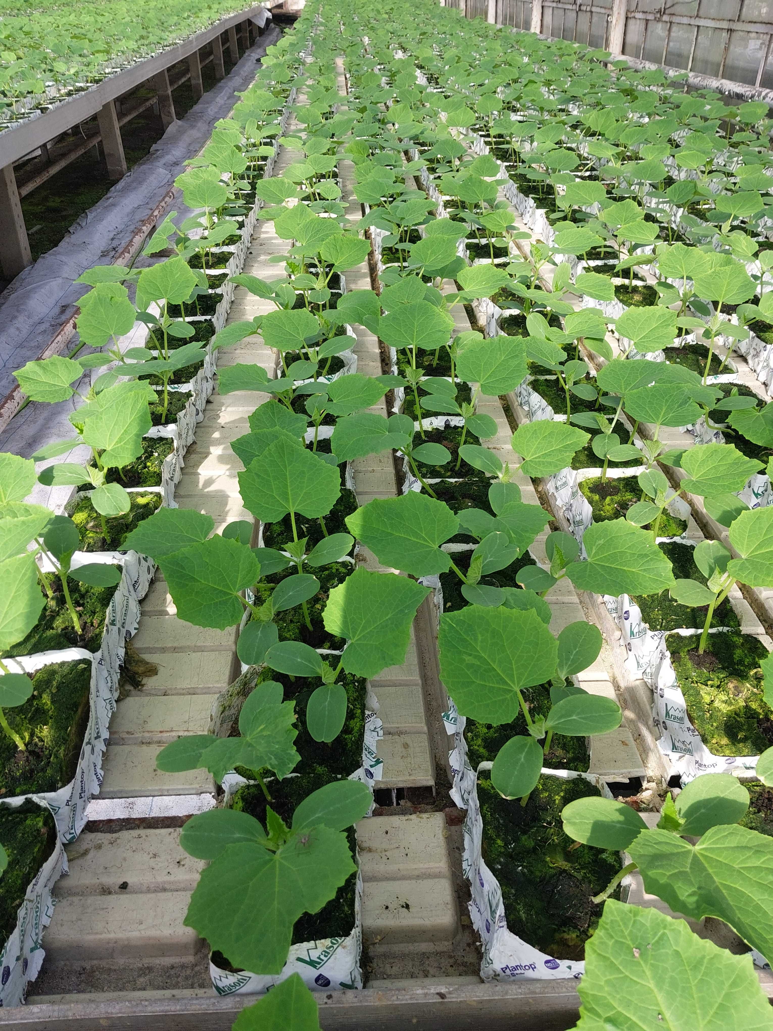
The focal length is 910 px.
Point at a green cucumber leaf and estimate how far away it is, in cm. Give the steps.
Position in the image: (267, 896)
Opposite edges: (203, 937), (345, 838)
Span in pixels = sqrt((345 - 203)**2 + (937 - 838)**2) = 173 px
Physical span ~ 10.0 cm
Depth = focal length * physical span / span in pixels = 910 * 10.0 / 173 = 52.6 cm
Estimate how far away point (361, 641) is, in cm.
64.5
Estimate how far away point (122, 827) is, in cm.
73.3
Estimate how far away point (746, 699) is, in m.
0.743
